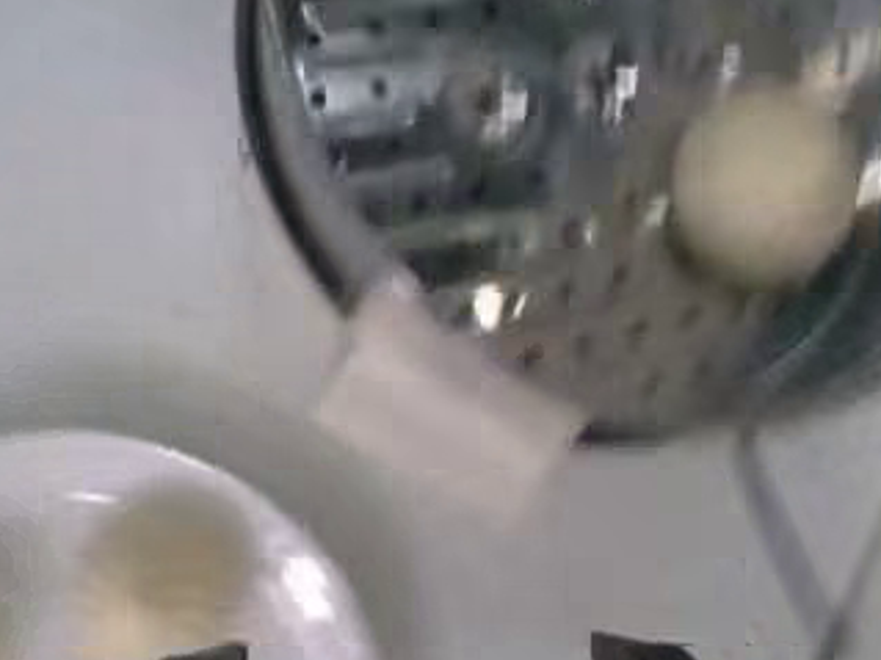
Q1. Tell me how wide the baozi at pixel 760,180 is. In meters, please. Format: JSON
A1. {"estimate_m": 0.067}

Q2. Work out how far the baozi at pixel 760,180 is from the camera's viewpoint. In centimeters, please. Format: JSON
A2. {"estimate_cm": 34.2}

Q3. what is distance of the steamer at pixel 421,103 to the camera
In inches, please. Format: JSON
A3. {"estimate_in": 13.9}

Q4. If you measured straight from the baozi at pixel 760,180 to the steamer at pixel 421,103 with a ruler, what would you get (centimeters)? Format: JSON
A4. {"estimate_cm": 13.3}

